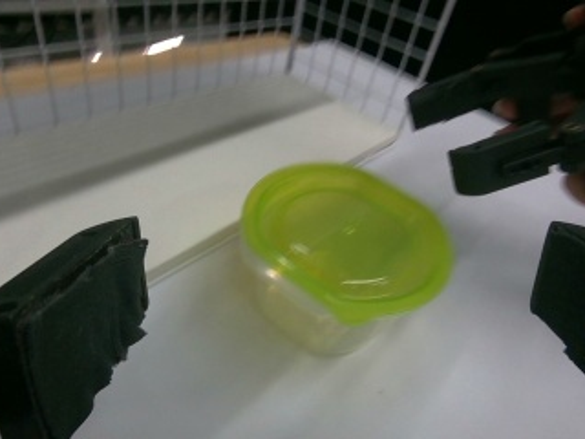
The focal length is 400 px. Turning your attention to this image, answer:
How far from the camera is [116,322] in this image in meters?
0.079

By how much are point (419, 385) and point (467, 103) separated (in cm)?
16.5

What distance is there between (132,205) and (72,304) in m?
0.192

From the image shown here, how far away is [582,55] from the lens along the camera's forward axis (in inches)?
7.85

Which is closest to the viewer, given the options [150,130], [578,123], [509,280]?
[578,123]

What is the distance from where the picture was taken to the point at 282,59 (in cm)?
52.6

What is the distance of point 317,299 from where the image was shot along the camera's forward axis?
0.517 feet

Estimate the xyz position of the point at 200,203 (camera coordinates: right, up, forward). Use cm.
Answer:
(-6.0, 1.0, 25.9)

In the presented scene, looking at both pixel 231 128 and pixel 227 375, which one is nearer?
pixel 227 375

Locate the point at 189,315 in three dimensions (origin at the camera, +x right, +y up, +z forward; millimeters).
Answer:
(-55, -51, 212)

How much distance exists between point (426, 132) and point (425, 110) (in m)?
0.212

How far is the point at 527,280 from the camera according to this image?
286mm

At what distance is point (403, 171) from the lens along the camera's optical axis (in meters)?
0.371

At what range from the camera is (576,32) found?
21.5 cm

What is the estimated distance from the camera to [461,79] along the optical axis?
0.758 ft

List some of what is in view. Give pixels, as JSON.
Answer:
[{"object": "clear plastic container", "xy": [317, 317]}]

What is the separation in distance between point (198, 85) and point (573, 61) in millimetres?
297

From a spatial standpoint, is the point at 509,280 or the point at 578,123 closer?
the point at 578,123
